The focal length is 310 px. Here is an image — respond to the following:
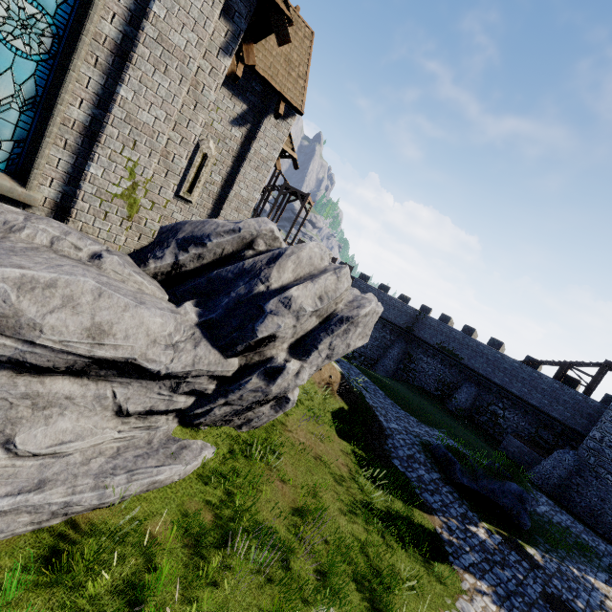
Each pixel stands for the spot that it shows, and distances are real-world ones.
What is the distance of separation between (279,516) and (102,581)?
11.7ft

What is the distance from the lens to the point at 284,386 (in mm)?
7461

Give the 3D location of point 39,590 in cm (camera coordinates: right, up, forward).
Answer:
(-353, -377, 405)

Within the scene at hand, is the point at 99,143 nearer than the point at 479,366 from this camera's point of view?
Yes

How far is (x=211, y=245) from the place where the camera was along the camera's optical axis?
693 centimetres

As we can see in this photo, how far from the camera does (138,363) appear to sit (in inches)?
197

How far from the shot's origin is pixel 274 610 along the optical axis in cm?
550

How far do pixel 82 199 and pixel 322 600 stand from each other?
9007mm

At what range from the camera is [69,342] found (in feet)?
13.5

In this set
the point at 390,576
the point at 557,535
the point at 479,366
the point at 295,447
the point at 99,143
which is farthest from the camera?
the point at 479,366

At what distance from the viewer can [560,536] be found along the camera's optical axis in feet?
49.0

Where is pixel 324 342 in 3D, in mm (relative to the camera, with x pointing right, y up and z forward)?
(450, -888, 7379)

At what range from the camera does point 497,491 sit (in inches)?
520

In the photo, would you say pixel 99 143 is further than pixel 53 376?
Yes

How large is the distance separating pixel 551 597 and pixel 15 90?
18.7m

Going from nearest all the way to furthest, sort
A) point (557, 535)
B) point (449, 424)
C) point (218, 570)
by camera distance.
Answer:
point (218, 570) < point (557, 535) < point (449, 424)

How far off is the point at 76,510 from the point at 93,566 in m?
0.83

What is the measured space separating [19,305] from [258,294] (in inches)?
152

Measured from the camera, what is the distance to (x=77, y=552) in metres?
4.18

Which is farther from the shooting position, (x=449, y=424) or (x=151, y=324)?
(x=449, y=424)

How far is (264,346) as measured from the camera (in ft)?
22.4

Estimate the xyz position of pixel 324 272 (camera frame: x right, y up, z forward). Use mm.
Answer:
(447, 814, 7340)

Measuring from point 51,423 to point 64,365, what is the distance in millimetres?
1063
